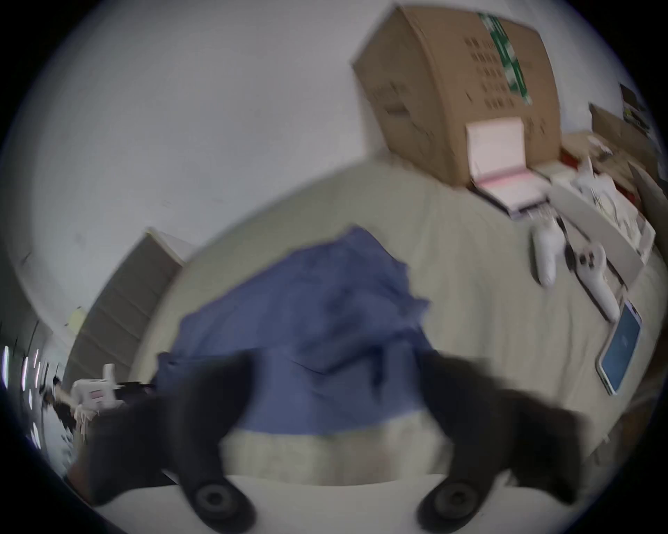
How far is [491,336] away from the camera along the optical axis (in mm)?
185

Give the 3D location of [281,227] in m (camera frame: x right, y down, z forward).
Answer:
(-0.183, -0.137, 0.661)

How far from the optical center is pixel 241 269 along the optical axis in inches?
22.70

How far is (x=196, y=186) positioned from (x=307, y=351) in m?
1.097

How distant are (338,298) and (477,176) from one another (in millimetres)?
457

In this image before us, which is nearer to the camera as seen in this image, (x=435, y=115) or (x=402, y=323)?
(x=402, y=323)

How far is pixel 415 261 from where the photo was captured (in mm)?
320

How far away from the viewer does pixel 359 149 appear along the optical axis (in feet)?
2.829

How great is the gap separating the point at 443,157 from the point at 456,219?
0.633ft

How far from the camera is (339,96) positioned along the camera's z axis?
68.0 centimetres

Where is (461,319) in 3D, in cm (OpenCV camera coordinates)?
(16.8, 6.9, 21.9)

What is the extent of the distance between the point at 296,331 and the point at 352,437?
7.27 inches

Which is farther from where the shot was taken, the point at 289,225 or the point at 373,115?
the point at 373,115

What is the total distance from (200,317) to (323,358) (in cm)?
45.0

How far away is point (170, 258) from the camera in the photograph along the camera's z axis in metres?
1.057

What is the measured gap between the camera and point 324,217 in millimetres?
572

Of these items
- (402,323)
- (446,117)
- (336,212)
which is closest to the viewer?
(402,323)

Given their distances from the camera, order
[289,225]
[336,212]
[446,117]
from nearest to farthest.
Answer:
[446,117] → [336,212] → [289,225]

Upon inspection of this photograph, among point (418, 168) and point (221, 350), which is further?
point (418, 168)

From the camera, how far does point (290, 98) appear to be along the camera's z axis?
26.21 inches

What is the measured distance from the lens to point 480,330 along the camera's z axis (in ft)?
0.644

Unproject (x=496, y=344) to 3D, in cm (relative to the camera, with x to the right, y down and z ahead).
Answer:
(19.7, 9.4, 17.5)

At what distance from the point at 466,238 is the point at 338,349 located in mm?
288
